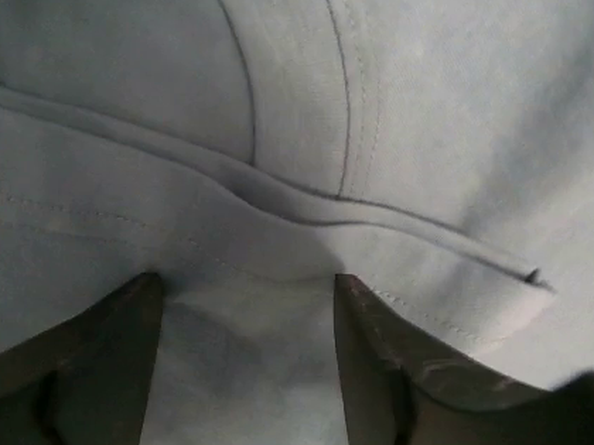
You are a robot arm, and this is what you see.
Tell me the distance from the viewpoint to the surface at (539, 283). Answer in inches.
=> 7 inches
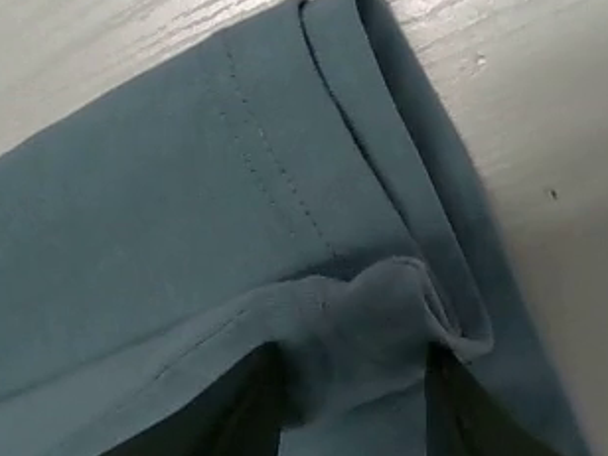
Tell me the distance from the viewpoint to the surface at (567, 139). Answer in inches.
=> 6 inches
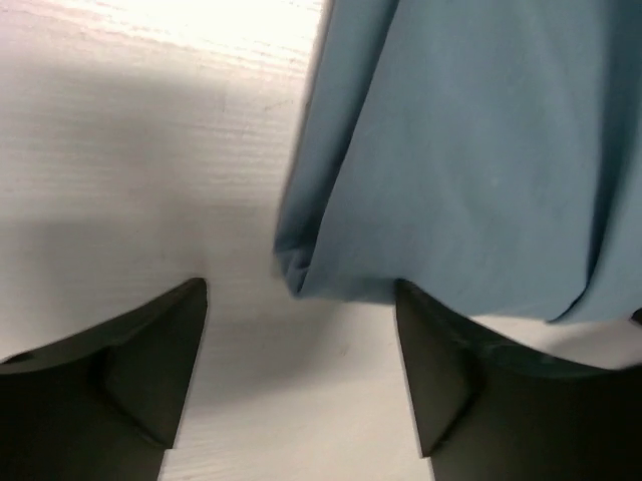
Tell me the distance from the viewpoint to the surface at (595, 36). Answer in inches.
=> 6 inches
